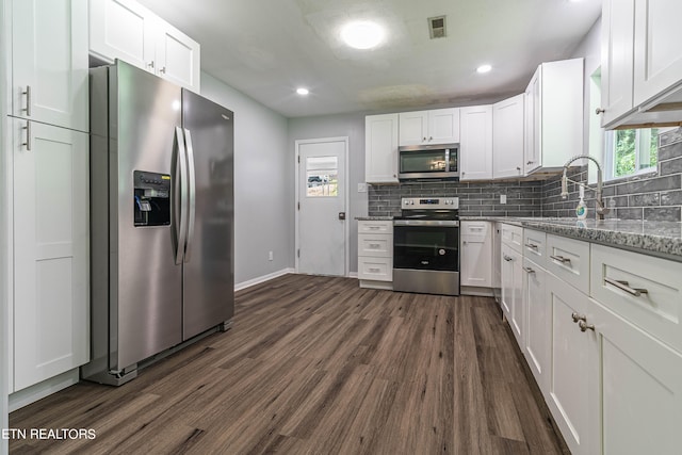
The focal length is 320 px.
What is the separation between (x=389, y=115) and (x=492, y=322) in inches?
109

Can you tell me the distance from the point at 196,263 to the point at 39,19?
4.95 feet

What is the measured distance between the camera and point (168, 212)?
2.02 meters

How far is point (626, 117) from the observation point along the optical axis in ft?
4.40

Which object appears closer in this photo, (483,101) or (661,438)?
(661,438)

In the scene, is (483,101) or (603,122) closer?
(603,122)

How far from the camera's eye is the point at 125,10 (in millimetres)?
1951

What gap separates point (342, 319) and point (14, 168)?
235 centimetres

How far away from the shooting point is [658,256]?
0.66 meters

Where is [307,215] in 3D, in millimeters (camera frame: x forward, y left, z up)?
(5074, 532, 186)

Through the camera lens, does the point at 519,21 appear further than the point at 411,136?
No

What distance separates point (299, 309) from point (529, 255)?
2.11 m

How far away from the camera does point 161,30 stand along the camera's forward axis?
86.8 inches

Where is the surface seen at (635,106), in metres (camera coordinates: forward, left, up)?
(1.21, -1.11, 0.46)

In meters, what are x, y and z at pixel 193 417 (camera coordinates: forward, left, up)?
(1.48, 0.68, -0.88)

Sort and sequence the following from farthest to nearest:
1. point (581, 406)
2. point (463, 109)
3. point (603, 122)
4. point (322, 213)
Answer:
point (322, 213), point (463, 109), point (603, 122), point (581, 406)

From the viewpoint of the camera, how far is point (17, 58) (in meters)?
1.49

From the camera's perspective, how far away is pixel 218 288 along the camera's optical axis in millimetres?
2451

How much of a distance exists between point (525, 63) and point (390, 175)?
1.84 meters

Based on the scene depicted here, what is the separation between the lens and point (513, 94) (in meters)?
4.09

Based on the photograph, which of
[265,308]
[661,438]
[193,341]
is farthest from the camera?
[265,308]

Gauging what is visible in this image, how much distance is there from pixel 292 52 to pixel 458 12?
4.87 ft

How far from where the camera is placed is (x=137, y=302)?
5.98 ft
